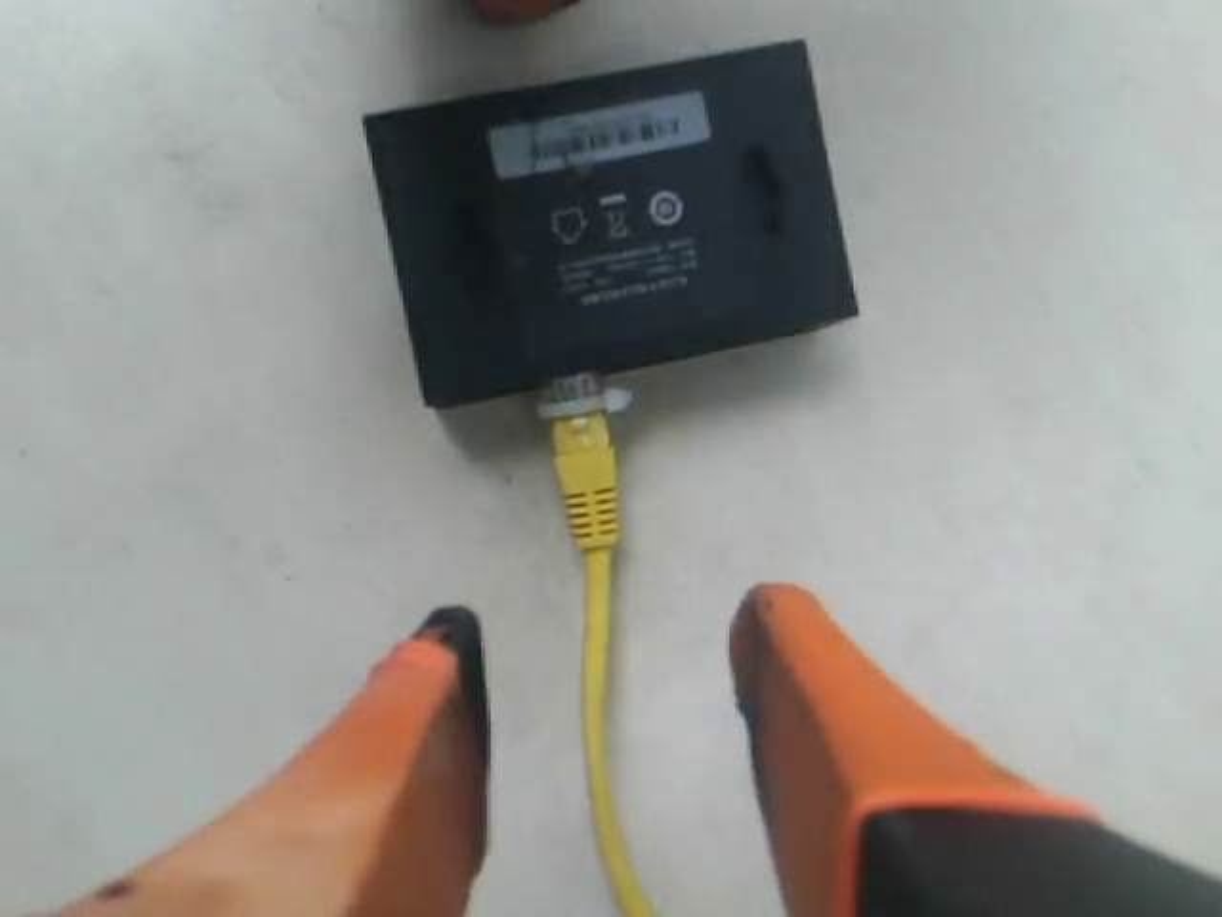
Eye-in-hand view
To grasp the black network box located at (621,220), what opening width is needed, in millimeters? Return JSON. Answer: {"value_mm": 53}
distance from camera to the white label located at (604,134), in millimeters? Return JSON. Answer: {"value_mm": 172}
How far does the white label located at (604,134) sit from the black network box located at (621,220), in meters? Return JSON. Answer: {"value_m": 0.016}
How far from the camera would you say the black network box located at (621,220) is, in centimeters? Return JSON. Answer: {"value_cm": 17.2}
